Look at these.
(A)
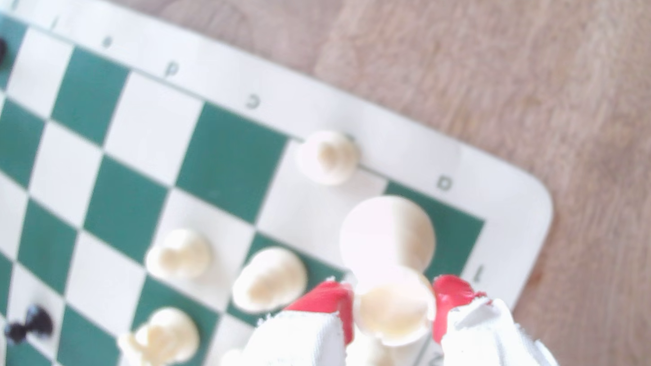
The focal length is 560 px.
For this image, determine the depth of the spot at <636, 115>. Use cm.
17.6 cm.
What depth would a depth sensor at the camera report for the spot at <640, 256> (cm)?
17.8 cm.
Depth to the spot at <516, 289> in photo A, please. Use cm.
18.5 cm.
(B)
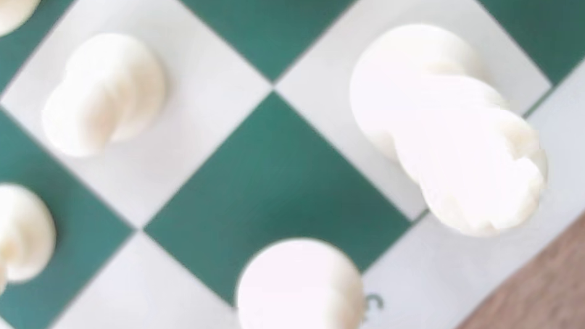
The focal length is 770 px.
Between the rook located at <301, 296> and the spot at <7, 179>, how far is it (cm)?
6.2 cm.
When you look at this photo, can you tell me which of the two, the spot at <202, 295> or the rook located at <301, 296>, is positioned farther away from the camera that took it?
The spot at <202, 295>.
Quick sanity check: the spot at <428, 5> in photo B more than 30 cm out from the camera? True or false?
False.
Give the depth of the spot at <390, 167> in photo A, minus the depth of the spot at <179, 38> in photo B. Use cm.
6.1 cm.
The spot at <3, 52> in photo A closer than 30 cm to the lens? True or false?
True.
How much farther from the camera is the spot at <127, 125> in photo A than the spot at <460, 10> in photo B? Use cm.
7.9 cm.
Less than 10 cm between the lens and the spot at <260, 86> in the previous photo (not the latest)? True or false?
False.
